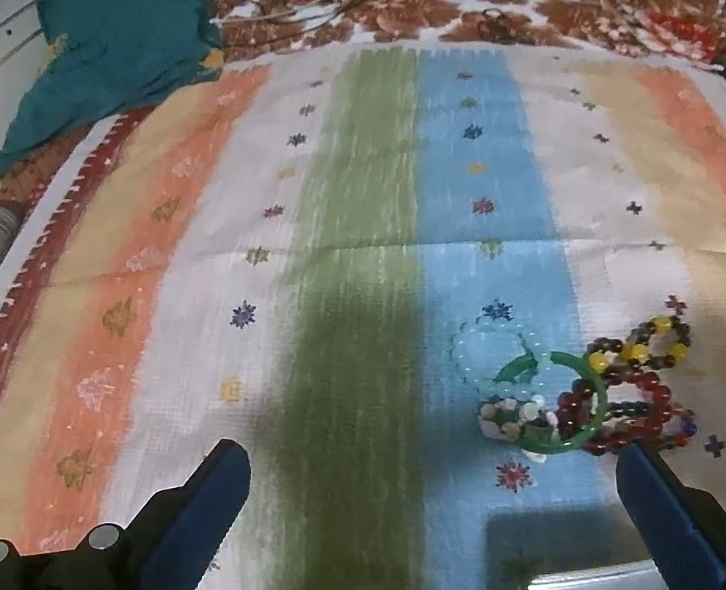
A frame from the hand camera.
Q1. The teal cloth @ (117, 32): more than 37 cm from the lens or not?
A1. Yes

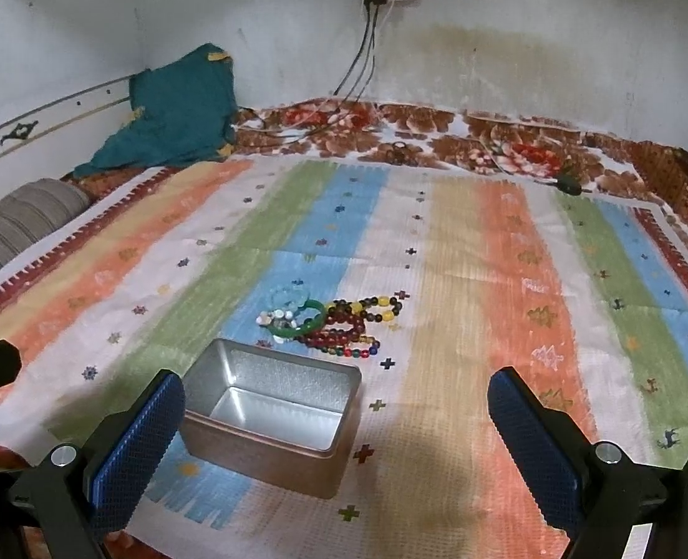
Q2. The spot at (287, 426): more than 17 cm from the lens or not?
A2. Yes

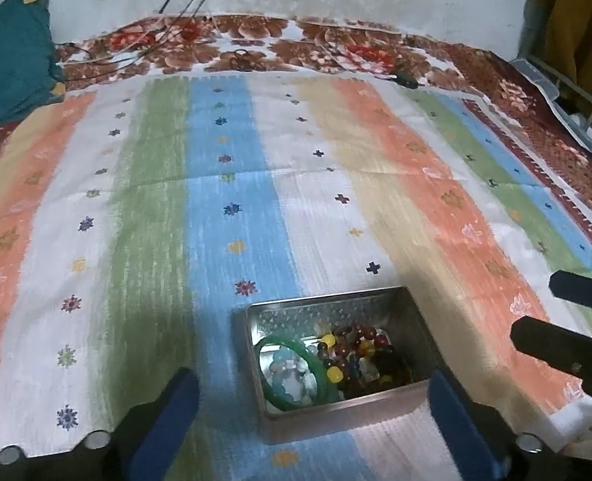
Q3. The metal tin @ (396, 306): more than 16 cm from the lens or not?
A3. Yes

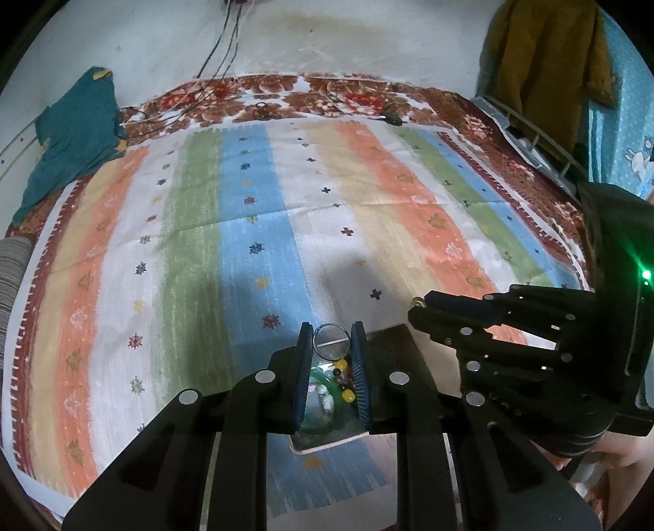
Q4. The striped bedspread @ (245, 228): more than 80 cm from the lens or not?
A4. No

